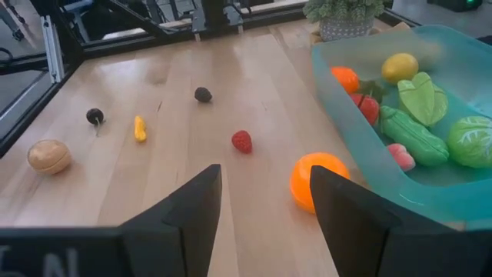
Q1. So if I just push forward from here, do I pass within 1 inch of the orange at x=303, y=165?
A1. no

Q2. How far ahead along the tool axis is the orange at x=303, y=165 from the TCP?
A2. about 4.4 inches

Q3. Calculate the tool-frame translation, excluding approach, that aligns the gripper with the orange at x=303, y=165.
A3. right 1.7 inches, then down 2.0 inches

